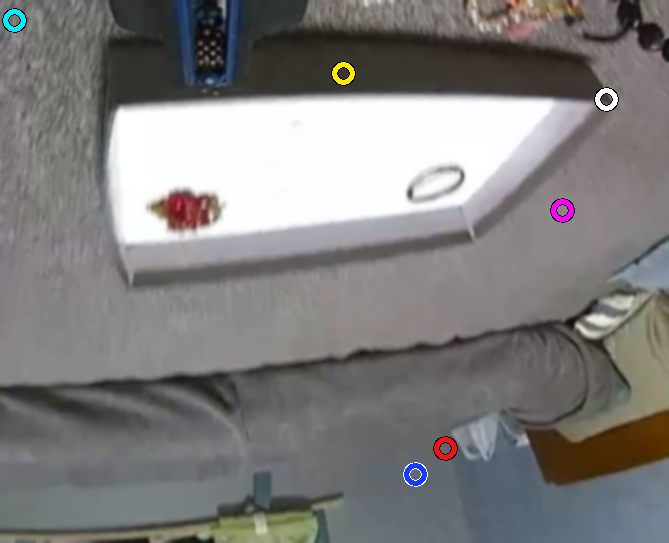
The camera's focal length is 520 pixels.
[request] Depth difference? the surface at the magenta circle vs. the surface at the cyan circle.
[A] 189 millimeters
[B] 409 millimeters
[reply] B
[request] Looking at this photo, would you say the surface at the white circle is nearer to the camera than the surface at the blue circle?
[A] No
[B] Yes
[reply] B
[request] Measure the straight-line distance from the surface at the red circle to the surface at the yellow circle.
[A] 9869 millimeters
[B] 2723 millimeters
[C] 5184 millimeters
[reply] B
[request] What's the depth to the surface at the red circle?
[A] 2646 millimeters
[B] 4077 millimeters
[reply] A
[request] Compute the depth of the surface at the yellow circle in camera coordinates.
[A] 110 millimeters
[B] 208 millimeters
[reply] B
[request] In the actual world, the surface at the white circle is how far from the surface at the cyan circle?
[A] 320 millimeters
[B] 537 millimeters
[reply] A
